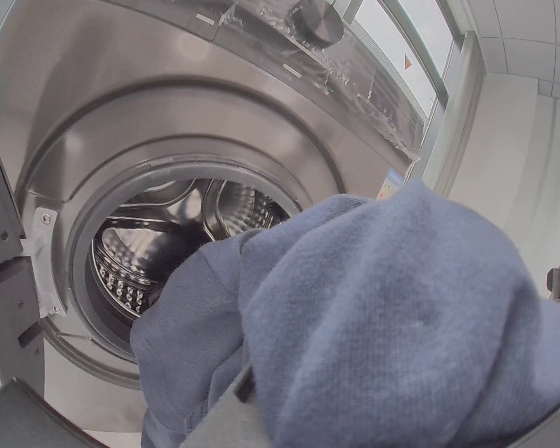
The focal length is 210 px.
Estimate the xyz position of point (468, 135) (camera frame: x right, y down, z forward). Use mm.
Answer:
(2085, -984, 1670)

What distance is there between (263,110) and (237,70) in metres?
0.05

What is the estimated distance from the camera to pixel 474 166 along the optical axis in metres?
1.67

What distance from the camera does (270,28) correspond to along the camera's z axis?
14.4cm

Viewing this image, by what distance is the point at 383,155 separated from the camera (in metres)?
0.29

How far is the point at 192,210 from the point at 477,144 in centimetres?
278.2

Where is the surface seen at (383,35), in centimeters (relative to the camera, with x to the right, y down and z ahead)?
(66.4, -127.0, 98.5)

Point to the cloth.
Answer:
[400, 324]

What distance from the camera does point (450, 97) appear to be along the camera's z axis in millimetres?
1417

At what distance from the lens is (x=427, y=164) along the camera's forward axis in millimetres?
1596

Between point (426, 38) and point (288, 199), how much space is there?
87.35 inches

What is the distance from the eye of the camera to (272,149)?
219mm

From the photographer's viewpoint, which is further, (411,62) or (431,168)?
(431,168)

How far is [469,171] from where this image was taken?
1.72m

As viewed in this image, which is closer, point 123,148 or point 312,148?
point 123,148

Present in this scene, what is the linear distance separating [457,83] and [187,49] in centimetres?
246.1

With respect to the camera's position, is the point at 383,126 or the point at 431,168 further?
the point at 431,168

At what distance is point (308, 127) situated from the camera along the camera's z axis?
0.712ft
